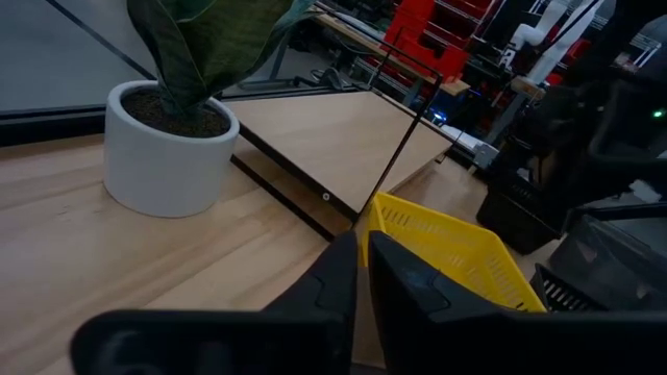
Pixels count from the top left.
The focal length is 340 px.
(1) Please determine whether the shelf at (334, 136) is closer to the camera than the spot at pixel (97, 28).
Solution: Yes
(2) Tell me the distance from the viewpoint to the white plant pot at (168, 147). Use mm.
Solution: 233 mm
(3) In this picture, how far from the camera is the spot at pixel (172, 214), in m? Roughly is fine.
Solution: 0.27 m
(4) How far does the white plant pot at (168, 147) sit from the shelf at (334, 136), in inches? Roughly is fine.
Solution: 9 in
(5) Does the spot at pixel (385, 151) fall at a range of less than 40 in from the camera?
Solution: Yes
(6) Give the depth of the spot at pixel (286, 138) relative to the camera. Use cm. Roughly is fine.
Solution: 37 cm
